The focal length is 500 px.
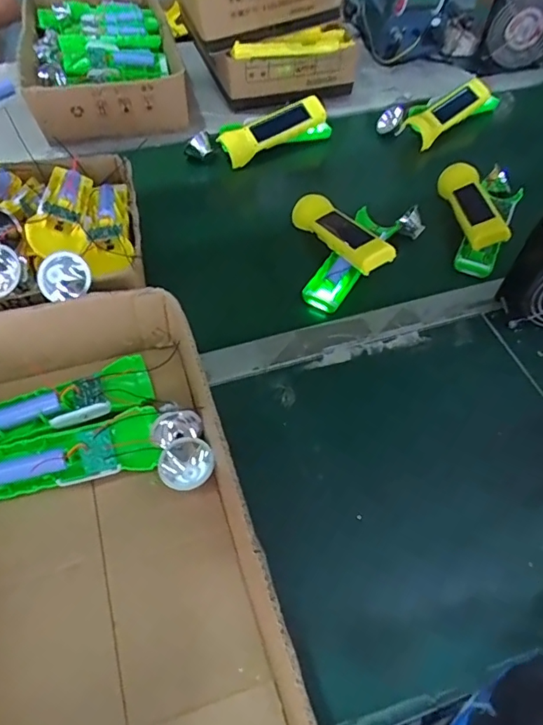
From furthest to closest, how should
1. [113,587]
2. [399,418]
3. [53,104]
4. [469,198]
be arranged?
[53,104]
[469,198]
[399,418]
[113,587]

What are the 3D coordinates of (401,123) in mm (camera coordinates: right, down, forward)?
(201, -368, 774)

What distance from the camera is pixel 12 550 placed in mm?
393

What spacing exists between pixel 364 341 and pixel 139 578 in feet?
1.00

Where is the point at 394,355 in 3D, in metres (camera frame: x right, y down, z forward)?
(0.127, -0.007, 0.514)

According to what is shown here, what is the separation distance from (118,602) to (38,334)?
234 millimetres

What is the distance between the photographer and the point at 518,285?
2.052 ft

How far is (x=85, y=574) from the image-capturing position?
1.257ft

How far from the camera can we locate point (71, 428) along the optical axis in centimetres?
42.3

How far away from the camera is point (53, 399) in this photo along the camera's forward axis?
42.4 cm

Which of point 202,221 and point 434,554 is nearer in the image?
point 434,554

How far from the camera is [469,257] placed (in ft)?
1.91

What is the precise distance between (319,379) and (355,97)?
0.56 meters

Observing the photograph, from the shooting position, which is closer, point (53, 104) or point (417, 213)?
point (417, 213)

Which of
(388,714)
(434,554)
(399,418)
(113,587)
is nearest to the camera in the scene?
(388,714)

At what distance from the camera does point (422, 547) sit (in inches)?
16.79

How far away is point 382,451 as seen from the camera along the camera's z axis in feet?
1.49

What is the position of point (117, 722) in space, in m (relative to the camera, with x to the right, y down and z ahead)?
(-0.101, 0.235, 0.328)

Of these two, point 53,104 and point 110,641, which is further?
point 53,104

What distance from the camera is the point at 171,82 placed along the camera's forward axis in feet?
2.29

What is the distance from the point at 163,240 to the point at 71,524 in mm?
419

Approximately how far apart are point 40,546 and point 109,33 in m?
0.83

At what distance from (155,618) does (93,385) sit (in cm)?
19.4
